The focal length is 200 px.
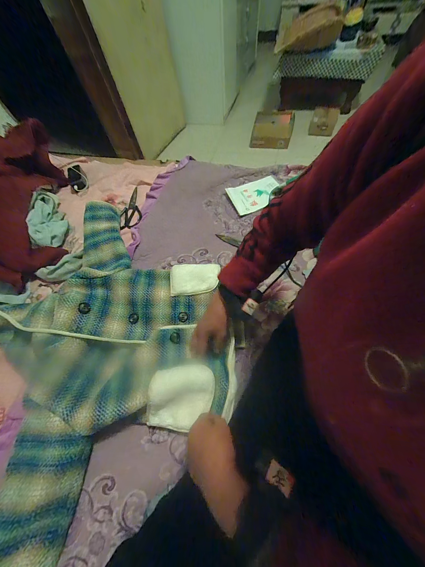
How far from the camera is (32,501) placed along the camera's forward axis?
1.122 ft

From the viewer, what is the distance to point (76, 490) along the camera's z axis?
37.8 centimetres

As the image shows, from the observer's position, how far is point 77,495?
378 mm

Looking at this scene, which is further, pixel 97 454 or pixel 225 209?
pixel 225 209

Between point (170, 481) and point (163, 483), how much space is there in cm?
1.6

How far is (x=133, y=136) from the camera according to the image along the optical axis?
1.980m

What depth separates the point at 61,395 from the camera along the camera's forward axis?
0.398 m

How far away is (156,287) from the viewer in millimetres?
538

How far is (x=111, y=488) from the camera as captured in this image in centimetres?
39.1

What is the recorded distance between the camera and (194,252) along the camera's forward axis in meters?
0.628

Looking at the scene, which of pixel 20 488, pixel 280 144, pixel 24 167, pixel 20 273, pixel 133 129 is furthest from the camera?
pixel 280 144

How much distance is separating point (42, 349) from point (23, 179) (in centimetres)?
72.3

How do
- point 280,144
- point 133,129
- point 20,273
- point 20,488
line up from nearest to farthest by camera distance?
1. point 20,488
2. point 20,273
3. point 133,129
4. point 280,144

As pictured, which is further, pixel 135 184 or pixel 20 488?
pixel 135 184

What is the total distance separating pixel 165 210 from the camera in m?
0.718

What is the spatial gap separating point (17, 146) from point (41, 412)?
929 mm

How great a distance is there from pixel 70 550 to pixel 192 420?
0.943ft

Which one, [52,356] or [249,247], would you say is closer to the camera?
[249,247]

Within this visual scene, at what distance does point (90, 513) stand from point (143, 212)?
30.75 inches

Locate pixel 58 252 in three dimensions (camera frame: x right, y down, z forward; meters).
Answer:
(-0.513, -0.103, 0.661)

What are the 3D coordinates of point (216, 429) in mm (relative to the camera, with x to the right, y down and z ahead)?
(6, 207, 280)

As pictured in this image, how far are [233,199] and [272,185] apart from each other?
0.509ft

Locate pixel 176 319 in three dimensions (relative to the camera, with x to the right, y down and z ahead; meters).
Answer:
(-0.091, 0.091, 0.504)
